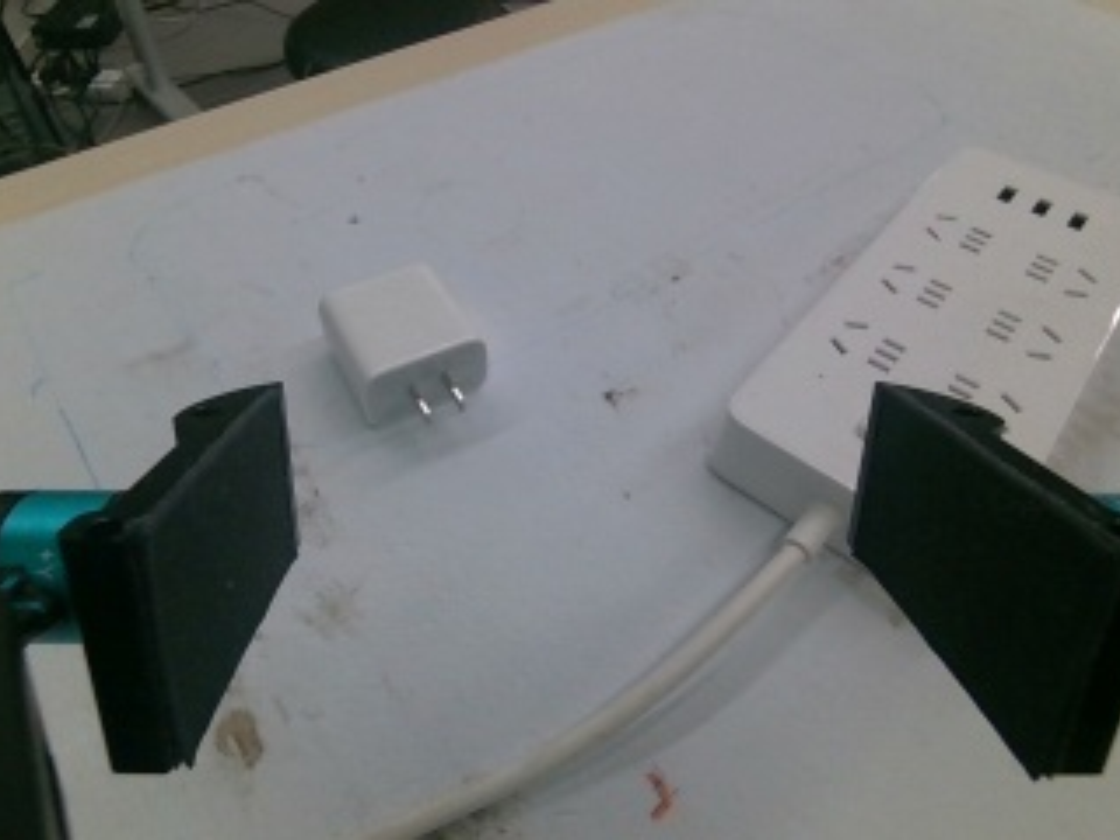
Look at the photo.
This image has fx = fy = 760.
Moving rightward in the image from the white plug adapter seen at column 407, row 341, is the gripper heading away from or toward the white power strip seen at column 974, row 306?

toward

If the white power strip and the white plug adapter were swept rightward together in the camera's view, which of the white plug adapter or the white power strip would be at the back, liable to be bumped from behind?

the white plug adapter

